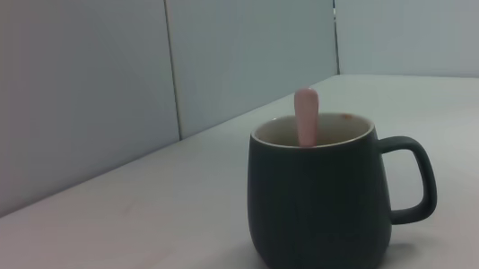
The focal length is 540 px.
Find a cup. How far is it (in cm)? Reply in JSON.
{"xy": [322, 207], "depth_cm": 31.8}
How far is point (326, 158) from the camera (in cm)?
31.5
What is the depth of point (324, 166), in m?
0.315
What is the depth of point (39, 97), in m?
0.500
